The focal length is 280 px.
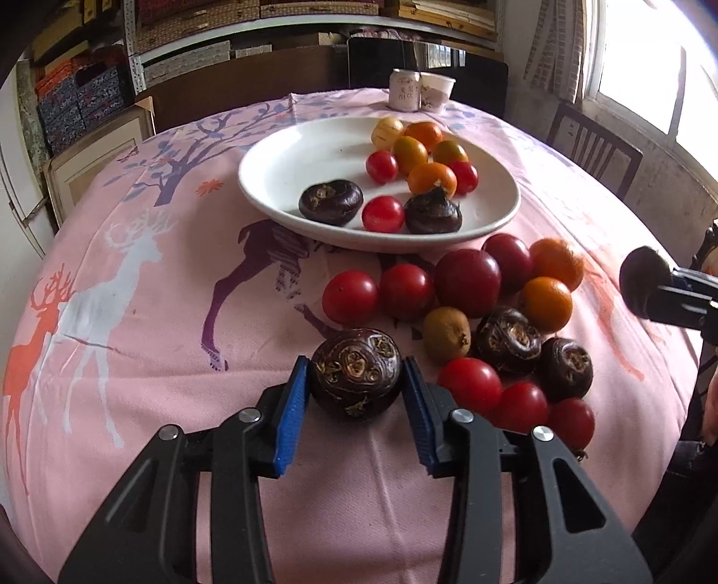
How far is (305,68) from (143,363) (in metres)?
1.26

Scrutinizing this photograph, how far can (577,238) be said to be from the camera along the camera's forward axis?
216 mm

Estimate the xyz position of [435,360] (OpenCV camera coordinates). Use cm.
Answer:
(4.1, 3.2, 13.3)

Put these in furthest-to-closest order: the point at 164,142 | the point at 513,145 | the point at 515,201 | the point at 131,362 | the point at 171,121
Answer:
the point at 171,121
the point at 164,142
the point at 513,145
the point at 515,201
the point at 131,362

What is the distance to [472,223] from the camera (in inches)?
7.95

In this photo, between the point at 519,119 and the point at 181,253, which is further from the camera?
the point at 519,119

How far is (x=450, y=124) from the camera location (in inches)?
16.23

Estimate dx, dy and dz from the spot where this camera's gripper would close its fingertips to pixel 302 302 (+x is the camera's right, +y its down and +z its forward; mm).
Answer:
(-31, -31, 33)

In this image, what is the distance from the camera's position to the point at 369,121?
0.999 ft

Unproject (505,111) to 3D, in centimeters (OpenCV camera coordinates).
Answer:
(93.2, -114.5, 124.0)

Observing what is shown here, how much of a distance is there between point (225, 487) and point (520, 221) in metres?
0.29

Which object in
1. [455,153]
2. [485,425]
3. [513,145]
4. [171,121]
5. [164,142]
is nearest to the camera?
[485,425]

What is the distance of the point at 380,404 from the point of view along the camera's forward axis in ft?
0.35

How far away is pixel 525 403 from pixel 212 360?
0.16 m

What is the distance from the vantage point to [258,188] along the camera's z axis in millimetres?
202

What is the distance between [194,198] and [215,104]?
1019 millimetres

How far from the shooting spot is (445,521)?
85 millimetres

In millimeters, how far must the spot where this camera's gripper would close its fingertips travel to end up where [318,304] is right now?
49

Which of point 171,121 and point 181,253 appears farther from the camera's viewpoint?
point 171,121

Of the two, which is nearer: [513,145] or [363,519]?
[363,519]

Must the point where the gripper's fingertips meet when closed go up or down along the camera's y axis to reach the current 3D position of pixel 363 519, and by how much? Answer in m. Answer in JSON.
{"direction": "down", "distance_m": 0.060}

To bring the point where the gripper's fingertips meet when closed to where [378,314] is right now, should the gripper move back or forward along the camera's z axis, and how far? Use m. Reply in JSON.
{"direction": "forward", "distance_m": 0.026}

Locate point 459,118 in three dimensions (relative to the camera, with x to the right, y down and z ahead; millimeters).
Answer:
(210, -356, 442)

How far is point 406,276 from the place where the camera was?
0.14 m

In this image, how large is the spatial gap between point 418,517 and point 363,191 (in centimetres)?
23.9

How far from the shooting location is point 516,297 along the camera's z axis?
0.16 metres

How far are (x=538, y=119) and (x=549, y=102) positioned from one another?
14.6 cm
